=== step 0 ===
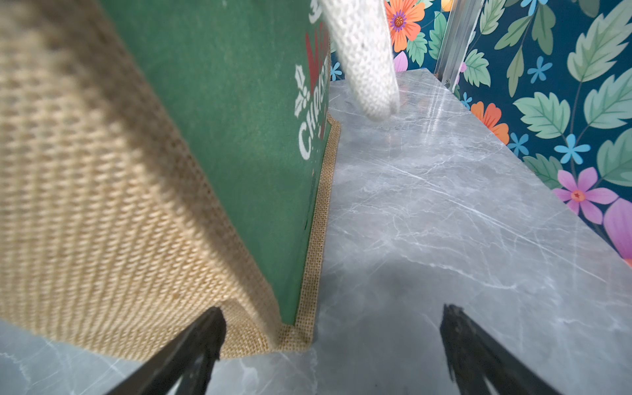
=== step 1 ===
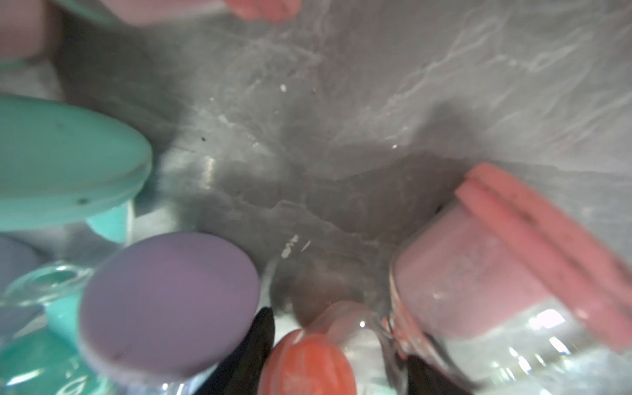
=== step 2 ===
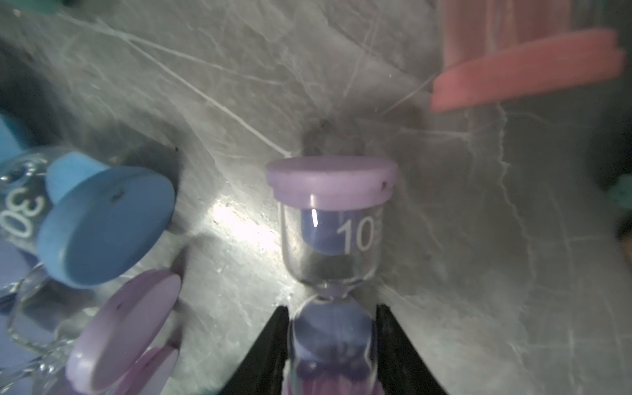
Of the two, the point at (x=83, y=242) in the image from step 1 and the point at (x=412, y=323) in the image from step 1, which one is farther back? The point at (x=83, y=242) in the image from step 1.
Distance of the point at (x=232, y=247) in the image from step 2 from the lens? 111 mm.
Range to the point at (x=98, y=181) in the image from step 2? 75 mm.
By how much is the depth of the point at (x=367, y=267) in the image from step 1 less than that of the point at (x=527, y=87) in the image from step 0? 209 mm.
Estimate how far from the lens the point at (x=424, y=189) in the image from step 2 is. 100 mm.
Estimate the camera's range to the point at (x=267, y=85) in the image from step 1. 64 mm.
